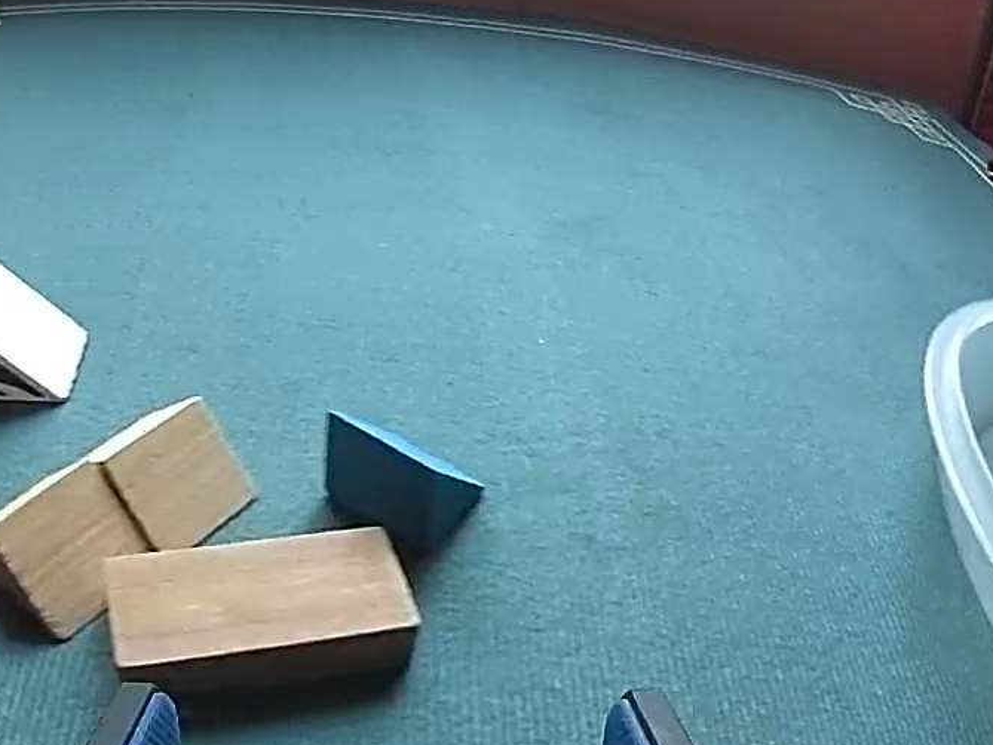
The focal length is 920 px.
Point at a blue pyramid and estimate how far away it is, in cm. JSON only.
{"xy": [379, 480], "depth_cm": 20.0}
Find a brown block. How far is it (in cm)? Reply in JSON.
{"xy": [279, 607], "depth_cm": 17.5}
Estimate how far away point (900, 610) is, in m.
0.207
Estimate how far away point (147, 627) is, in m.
0.168
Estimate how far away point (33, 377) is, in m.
0.223
